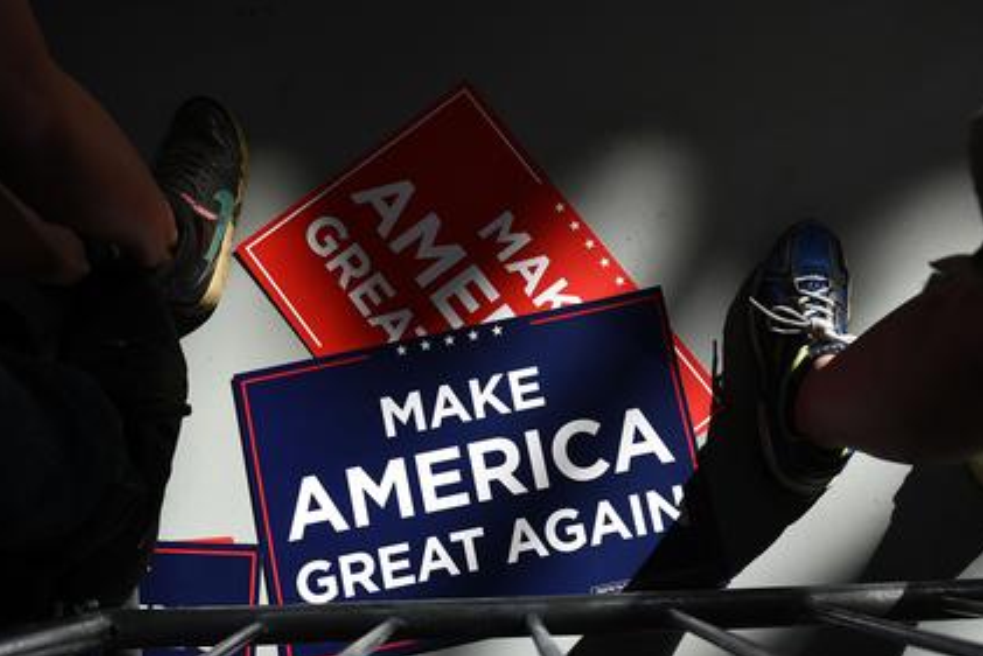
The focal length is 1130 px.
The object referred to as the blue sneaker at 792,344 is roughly 0.3 m long.
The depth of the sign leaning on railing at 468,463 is 1.4 m.
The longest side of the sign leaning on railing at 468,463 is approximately 0.5 m.
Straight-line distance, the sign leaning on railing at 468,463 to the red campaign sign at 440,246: 0.3 m.
